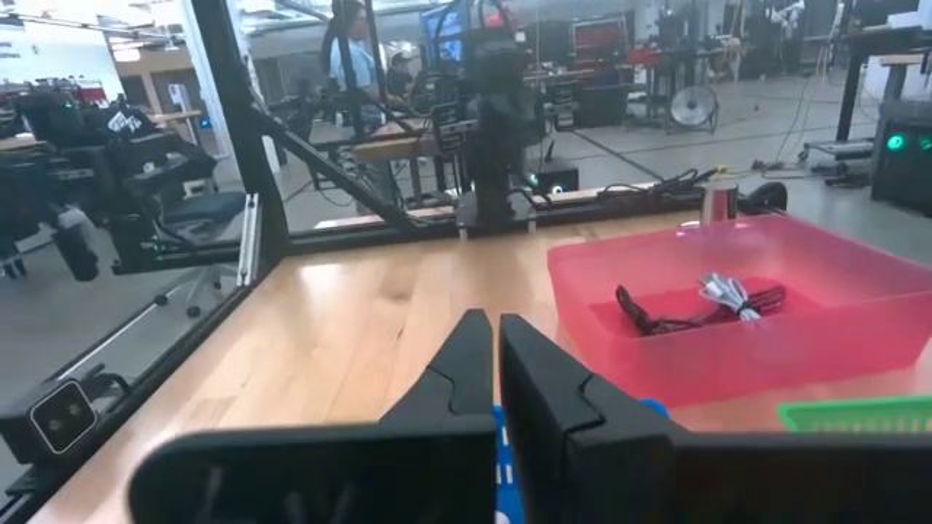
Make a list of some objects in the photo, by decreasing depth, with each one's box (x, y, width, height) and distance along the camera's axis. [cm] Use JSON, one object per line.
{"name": "round floor fan", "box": [668, 86, 51, 46], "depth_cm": 399.2}
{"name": "black office chair", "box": [115, 134, 131, 183], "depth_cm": 83.8}
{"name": "silver metal cup", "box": [700, 180, 38, 44], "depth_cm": 57.0}
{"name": "bundled cable", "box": [699, 274, 61, 46], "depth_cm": 43.0}
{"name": "black square camera", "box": [0, 378, 99, 86], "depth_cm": 34.5}
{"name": "red plastic bin", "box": [548, 215, 384, 191], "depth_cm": 32.1}
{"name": "green plastic basket", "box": [778, 396, 154, 36], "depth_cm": 24.8}

